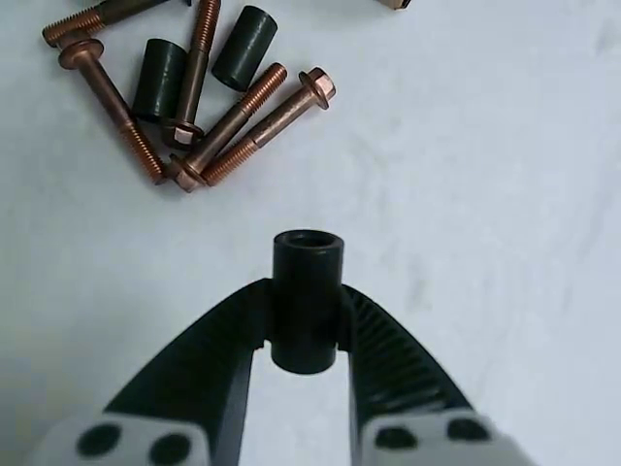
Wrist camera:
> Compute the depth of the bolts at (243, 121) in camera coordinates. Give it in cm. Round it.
20 cm
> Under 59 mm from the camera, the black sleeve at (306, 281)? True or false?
false
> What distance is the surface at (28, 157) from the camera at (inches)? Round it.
8 in
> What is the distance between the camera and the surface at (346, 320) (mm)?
128 mm
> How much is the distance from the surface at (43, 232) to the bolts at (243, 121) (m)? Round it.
0.11 m
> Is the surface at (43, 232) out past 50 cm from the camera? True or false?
false
